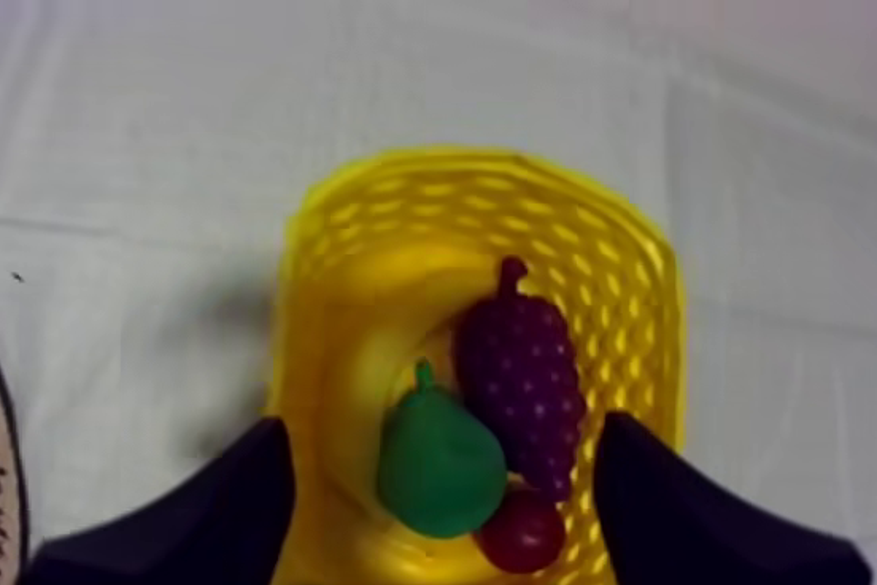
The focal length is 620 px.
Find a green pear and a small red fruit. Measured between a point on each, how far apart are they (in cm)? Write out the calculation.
Green pear: at (439, 471), depth ≈ 26.3 cm
Small red fruit: at (525, 531), depth ≈ 26.5 cm
Difference across the image ≈ 4.8 cm
Depth difference = 26.5 - 26.3 = 0.2 cm
Straight-line distance = √(difference across the image² + depth difference²) = √(4.8² + 0.2²) = 4.8 cm
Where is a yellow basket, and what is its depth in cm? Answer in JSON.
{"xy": [474, 166], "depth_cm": 26.4}
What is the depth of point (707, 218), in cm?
41.3
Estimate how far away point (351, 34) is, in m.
0.37
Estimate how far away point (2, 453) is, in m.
0.26
